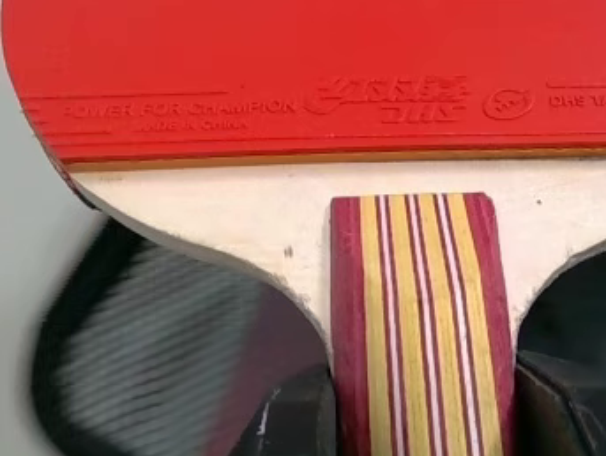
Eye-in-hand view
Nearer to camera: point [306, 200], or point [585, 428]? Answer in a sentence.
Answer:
Weighing point [306, 200] against point [585, 428] for camera distance, the nearer is point [585, 428].
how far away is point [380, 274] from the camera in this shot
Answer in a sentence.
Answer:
Relative to the camera, point [380, 274] sits at a depth of 96 mm.
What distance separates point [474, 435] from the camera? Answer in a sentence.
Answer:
The camera is separated from point [474, 435] by 78 mm.
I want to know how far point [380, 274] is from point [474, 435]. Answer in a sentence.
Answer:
In the real scene, point [380, 274] and point [474, 435] are separated by 27 mm, point to point.
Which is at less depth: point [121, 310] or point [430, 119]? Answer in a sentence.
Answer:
Comparing point [121, 310] with point [430, 119], the nearer to the camera is point [430, 119].
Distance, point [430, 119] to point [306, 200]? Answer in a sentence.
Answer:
The direct distance between point [430, 119] and point [306, 200] works out to 25 mm.
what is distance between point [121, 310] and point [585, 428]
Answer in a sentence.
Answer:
Measured in 3D, the distance from point [121, 310] to point [585, 428] is 176 mm.
